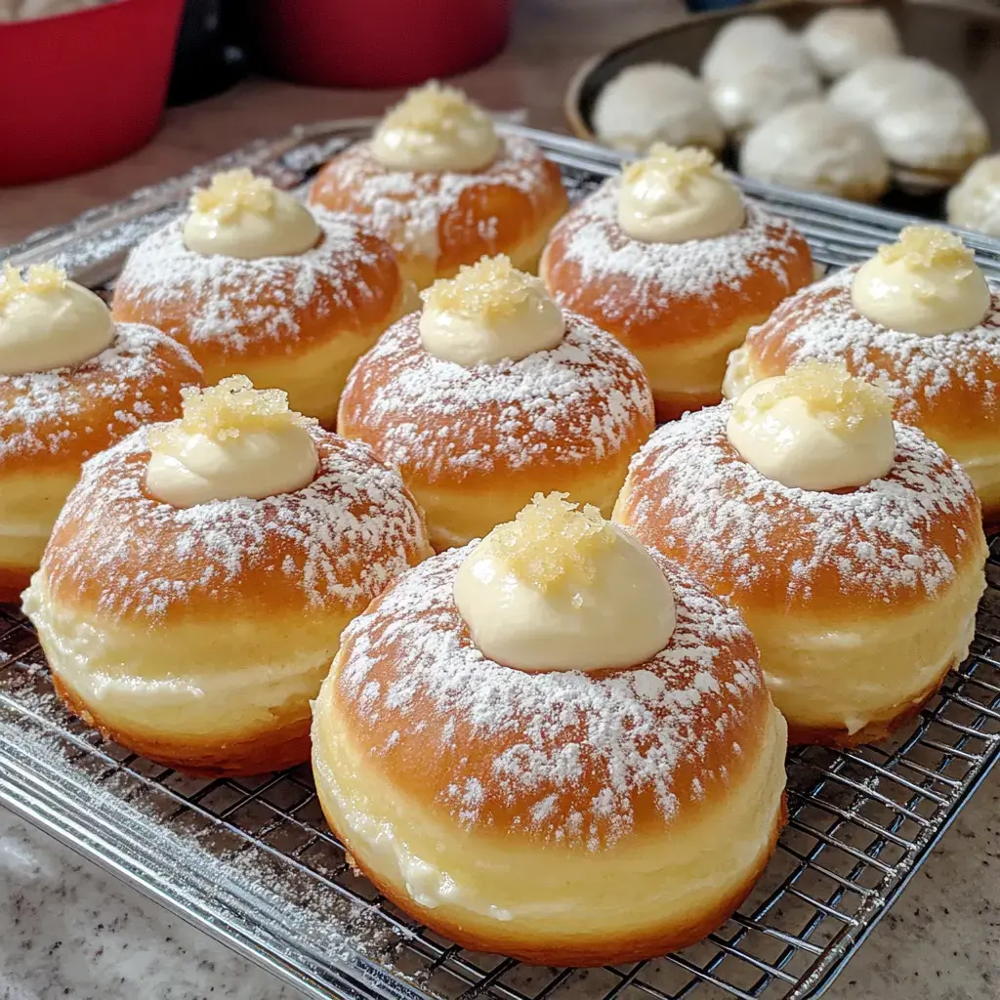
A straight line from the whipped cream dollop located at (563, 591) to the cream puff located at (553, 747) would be 29mm long.
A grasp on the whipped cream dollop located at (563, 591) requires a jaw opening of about 40mm.
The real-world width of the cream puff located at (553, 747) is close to 85mm.
